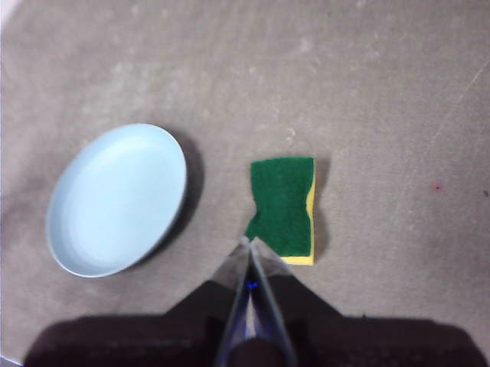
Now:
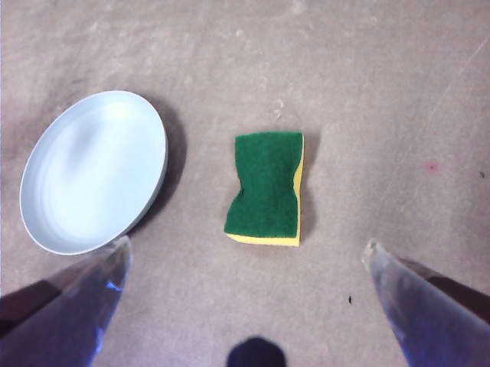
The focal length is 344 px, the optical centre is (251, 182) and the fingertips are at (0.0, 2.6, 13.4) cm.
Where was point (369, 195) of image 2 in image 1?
[379, 215]
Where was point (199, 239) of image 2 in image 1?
[217, 260]
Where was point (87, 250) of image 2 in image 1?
[111, 272]
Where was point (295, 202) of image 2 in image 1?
[308, 222]
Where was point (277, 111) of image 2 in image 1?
[289, 138]
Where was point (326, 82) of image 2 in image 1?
[334, 112]
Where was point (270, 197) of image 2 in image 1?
[284, 218]
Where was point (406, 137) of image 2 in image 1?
[412, 160]
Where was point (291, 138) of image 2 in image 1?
[303, 162]
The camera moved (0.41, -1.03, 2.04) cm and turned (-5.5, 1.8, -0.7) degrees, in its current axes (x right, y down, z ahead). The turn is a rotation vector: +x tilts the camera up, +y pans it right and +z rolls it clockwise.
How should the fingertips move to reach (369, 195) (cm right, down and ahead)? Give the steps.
Same point in image 1: (379, 215)
Lens distortion: small
Corrected for the turn = (379, 215) rotated by (5.5, -1.8, 0.7) degrees = (366, 183)
Shift in y = 183 − 195 = -12 px
Pixels from centre = 183 − 182 = 1 px
Depth = (focal length × move down − pixels from centre × move ahead) / shift = (344 × (-1.03) − 1 × 2.04) / (-12) = (-354.32 − 2.04) / (-12) = -356.36 / (-12) = 29.7 cm
Right of the camera = (x − centre x) × depth / focal length = (369 − 251) × 29.7 / 344 = 10.2 cm
Down from the camera = (y − centre y) × depth / focal length = (195 − 182) × 29.7 / 344 = 1.1 cm
Offset = (right, down, depth) − fingertips = (10.2, 1.1, 29.7) − (0.0, 2.6, 13.4) = (10.2, -1.5, 16.3) cm
If I closed now, would that point be between the fingertips? no
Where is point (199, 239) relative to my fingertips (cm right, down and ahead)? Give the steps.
Same point in image 1: (217, 260)
Lens distortion: small
Corrected for the turn = (217, 260) rotated by (5.5, -1.8, 0.7) degrees = (206, 226)
Shift in y = 226 − 239 = -13 px
Pixels from centre = 226 − 182 = 44 px
Depth = (focal length × move down − pixels from centre × move ahead) / shift = (344 × (-1.03) − 44 × 2.04) / (-13) = (-354.32 − 89.76) / (-13) = -444.08 / (-13) = 34.2 cm
Right of the camera = (x − centre x) × depth / focal length = (199 − 251) × 34.2 / 344 = -5.2 cm
Down from the camera = (y − centre y) × depth / focal length = (239 − 182) × 34.2 / 344 = 5.7 cm
Offset = (right, down, depth) − fingertips = (-5.2, 5.7, 34.2) − (0.0, 2.6, 13.4) = (-5.2, 3.1, 20.8) cm
If I closed now, would that point be between the fingertips? no
